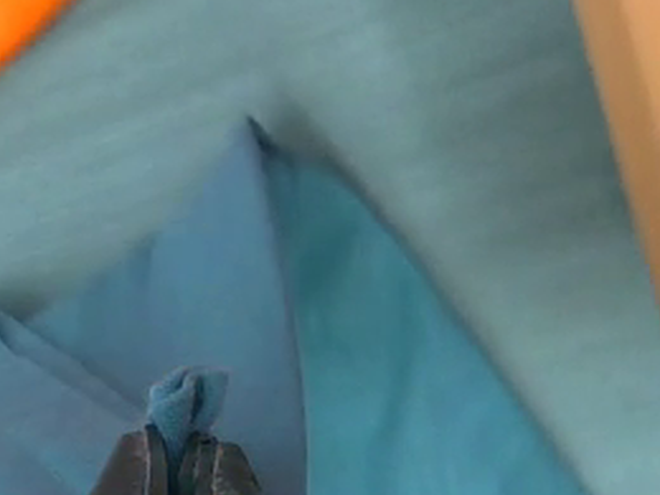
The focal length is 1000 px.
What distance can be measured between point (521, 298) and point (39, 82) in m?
0.154

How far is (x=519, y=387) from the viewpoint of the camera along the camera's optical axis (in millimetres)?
268

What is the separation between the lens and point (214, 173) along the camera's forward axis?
28.5 cm

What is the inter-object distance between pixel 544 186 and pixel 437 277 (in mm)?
36

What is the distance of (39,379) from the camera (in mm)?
301

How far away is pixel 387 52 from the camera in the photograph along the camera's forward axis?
0.903ft

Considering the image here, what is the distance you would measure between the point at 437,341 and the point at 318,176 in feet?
0.182

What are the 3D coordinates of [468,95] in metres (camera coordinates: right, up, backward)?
(0.035, 0.039, -0.271)

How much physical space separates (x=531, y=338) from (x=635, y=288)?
0.028 meters

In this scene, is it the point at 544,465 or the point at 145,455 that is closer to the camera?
the point at 145,455

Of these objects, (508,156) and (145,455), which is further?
(508,156)

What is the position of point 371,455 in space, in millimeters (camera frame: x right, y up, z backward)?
(11, -58, -275)

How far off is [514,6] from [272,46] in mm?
64

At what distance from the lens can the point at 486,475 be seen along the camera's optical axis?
26.7 centimetres

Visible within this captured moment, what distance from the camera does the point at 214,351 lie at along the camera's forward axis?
28.3 centimetres

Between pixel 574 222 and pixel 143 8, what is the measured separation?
0.134 metres

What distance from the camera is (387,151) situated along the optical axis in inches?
10.83

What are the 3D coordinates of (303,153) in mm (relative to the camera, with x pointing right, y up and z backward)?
(-8, 26, -280)

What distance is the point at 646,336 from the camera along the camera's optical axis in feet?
0.857

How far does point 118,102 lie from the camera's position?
29.2 cm
